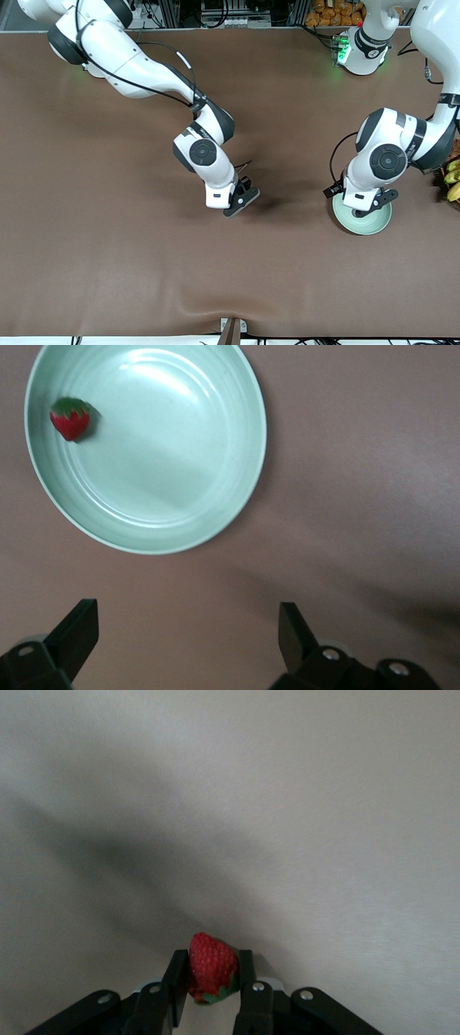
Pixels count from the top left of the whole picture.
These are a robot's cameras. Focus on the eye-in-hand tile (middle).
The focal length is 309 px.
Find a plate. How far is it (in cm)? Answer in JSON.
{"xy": [150, 365], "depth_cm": 24.7}
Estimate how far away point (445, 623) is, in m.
0.264
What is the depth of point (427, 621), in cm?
26.6
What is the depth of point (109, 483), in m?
0.278
